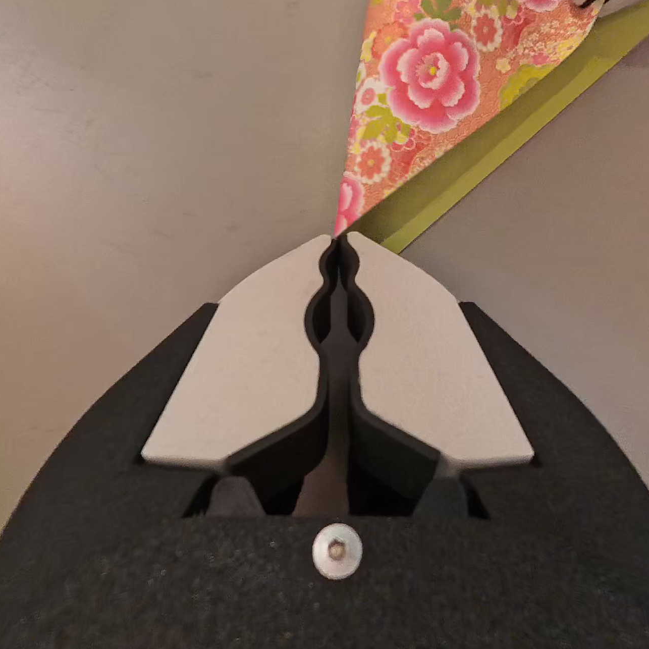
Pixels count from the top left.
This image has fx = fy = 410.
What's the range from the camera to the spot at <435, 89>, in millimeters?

119 millimeters.

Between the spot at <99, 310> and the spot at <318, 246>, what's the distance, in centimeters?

10.3 centimeters.

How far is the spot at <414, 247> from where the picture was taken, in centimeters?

13.9 centimeters.

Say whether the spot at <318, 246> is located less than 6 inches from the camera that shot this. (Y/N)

Y.

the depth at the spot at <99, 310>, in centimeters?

16.8 centimeters.

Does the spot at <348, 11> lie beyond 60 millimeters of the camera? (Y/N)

Y.

